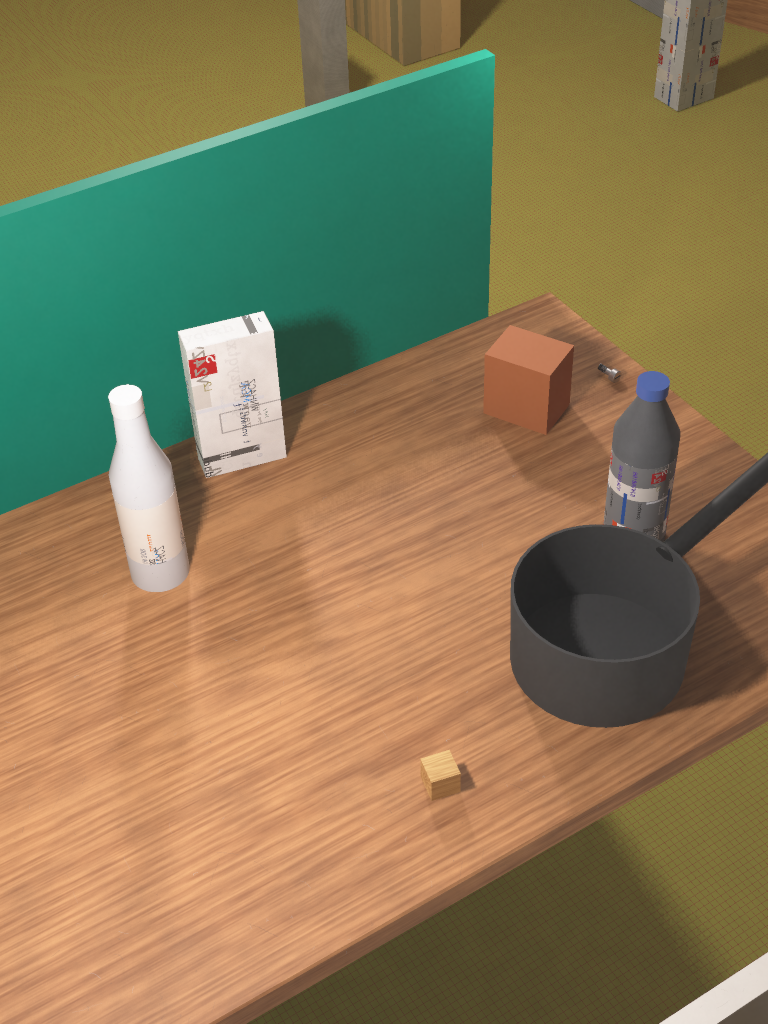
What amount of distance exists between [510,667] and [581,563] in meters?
0.124

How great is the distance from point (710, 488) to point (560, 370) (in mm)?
205

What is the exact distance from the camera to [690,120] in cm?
368.6

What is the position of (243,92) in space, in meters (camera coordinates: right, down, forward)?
(-0.379, -1.131, 3.865)

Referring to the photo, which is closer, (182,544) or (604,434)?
(182,544)

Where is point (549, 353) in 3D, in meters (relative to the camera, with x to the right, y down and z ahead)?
(0.181, -0.173, 1.565)

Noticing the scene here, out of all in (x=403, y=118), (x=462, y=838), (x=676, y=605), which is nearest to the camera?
(x=462, y=838)

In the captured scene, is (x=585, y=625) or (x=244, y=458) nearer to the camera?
(x=585, y=625)

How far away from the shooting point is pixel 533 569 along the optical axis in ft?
4.454

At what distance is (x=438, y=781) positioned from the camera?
123.5 cm

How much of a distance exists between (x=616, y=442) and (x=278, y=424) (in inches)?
14.89

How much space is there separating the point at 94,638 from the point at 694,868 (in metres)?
1.104

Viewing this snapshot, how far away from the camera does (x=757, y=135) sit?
3622 mm

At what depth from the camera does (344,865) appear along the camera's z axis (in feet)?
3.962

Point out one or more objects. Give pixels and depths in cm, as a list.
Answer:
- bottle (145, 498): 135.2 cm
- block (528, 379): 155.7 cm

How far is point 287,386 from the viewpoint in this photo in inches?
72.86

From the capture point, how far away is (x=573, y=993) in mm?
1977

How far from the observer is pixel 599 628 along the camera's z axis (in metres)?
1.384
